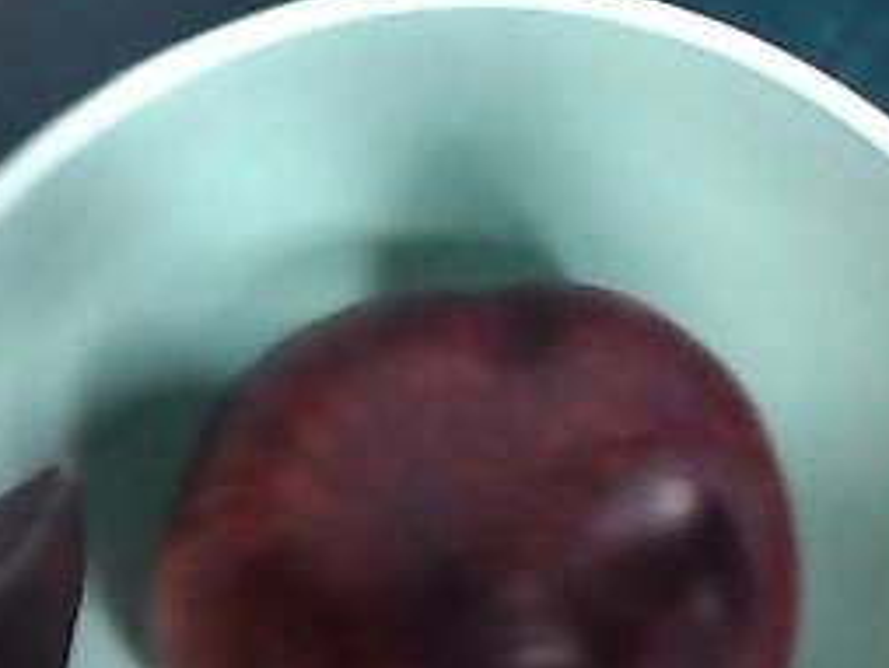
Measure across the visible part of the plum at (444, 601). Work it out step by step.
Physical size ≈ 5.9 cm
Edge pixels: (152, 601), (799, 601)
Size in pixels = 799 - 152 = 647 px
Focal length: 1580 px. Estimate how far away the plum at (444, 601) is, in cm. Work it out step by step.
Distance from the camera = focal length · physical size / size in pixels = 1580 · 5.9 / 647 = 14.4 cm
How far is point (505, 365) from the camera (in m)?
0.147
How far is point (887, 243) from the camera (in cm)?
16.8
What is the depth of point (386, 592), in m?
0.133
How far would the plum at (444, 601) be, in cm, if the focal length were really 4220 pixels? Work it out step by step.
Distance from the camera = focal length · physical size / size in pixels = 4220 · 5.9 / 647 = 38.5 cm
